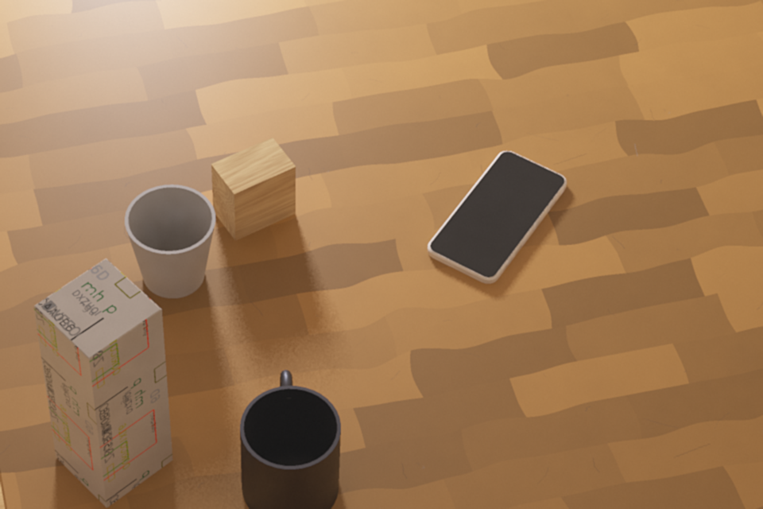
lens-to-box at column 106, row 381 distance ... 1.6 m
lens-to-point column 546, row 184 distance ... 2.0 m
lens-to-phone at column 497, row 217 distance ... 2.0 m
